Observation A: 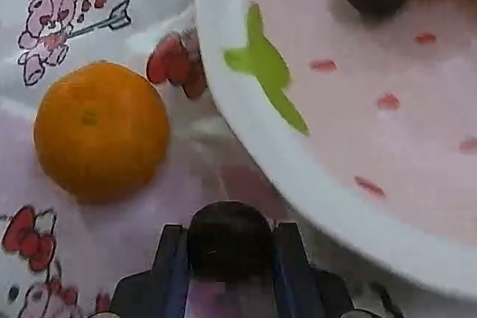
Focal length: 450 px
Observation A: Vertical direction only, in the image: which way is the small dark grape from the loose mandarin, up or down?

Down.

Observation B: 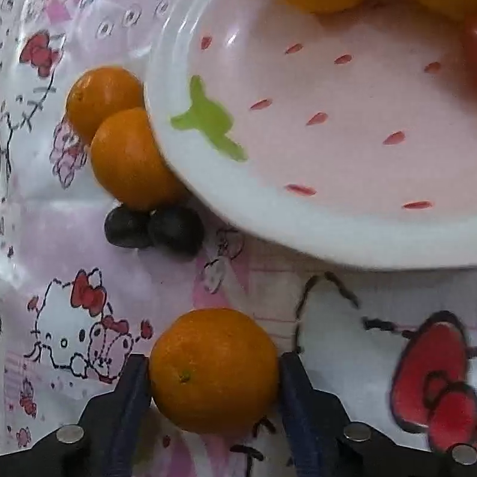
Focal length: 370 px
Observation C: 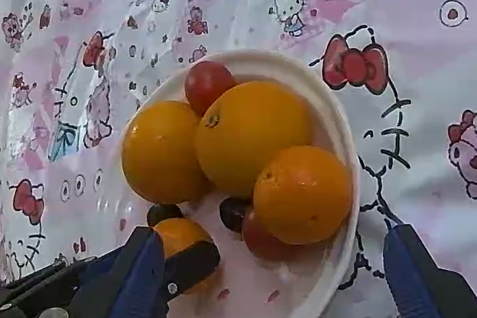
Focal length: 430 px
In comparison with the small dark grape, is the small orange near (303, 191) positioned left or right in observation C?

Right.

